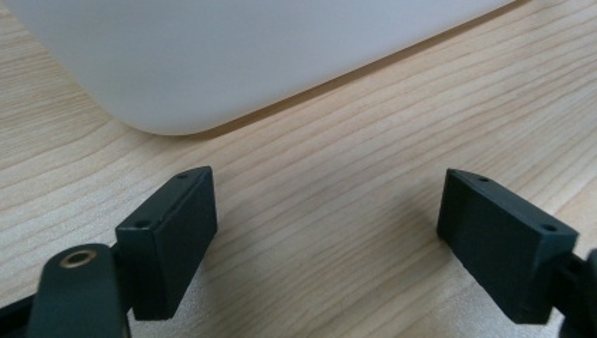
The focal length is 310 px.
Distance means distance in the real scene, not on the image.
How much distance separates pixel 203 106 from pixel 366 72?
77mm

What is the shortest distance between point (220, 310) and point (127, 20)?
8.5 cm

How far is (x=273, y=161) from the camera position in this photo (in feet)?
0.393

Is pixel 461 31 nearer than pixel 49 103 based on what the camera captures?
No

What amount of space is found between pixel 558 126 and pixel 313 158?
10.4 centimetres

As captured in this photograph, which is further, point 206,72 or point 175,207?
point 206,72

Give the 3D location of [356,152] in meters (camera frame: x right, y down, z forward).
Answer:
(0.023, -0.007, 0.122)

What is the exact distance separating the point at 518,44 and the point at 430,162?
88mm

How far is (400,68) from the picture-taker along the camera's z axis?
14.3cm

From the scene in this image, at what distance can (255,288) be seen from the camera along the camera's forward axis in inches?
3.87

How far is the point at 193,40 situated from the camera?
0.085 metres

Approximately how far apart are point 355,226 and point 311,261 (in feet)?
0.065

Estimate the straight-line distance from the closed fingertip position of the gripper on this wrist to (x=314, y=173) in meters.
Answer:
0.008

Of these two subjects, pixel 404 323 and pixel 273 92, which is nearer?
pixel 404 323

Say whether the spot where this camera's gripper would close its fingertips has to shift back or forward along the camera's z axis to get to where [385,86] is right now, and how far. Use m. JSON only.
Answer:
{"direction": "forward", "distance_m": 0.024}

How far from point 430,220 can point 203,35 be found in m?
0.095

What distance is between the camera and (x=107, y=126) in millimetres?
126

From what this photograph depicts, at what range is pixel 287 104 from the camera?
0.132 metres

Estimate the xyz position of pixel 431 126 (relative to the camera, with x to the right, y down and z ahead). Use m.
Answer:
(0.056, -0.018, 0.127)

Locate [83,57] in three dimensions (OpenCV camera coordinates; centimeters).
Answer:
(-5.9, -3.1, 8.3)

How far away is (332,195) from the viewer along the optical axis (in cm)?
11.3

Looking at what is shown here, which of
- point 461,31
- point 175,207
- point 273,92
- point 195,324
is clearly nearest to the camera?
point 175,207

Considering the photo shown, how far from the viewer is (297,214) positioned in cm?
11.0

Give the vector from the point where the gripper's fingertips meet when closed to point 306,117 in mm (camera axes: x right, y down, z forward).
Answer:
(-6, -29, 16)

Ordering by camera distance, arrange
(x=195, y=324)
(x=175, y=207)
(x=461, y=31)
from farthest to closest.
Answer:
(x=461, y=31) → (x=195, y=324) → (x=175, y=207)

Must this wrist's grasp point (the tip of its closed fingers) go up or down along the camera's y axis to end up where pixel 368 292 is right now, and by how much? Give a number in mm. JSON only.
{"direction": "down", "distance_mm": 32}

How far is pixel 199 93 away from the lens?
10.1 centimetres
